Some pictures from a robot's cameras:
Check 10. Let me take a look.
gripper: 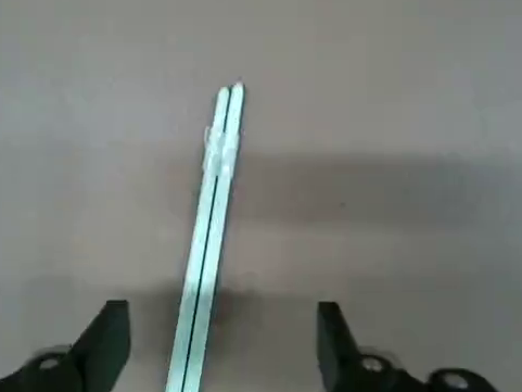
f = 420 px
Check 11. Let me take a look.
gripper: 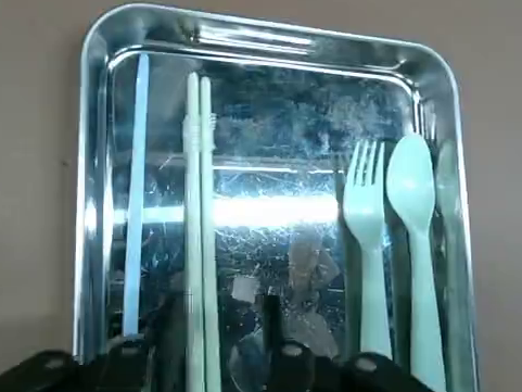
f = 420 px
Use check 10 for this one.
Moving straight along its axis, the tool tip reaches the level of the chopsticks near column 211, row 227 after four centimetres.
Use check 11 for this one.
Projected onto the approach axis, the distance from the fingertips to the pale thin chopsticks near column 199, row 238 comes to five centimetres.
